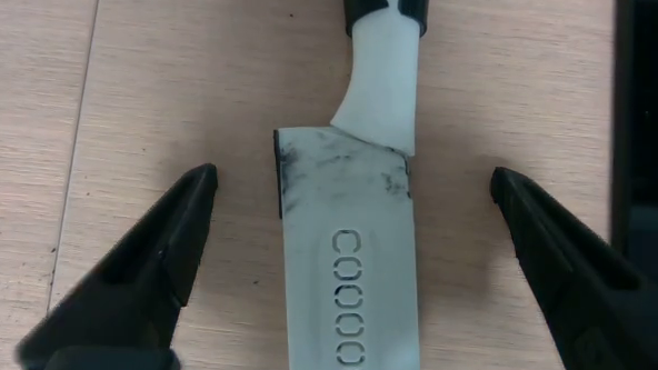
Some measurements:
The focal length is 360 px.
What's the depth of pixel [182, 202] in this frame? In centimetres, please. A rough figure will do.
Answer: Approximately 11cm
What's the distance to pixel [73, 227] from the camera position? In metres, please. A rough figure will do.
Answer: Approximately 0.15m
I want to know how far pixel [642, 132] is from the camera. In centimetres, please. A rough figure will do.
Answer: Approximately 15cm
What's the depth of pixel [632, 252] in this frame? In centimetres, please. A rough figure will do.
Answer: Approximately 15cm
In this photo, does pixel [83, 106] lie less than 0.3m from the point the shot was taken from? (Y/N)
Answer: Y
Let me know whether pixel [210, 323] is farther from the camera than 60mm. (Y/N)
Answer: Y
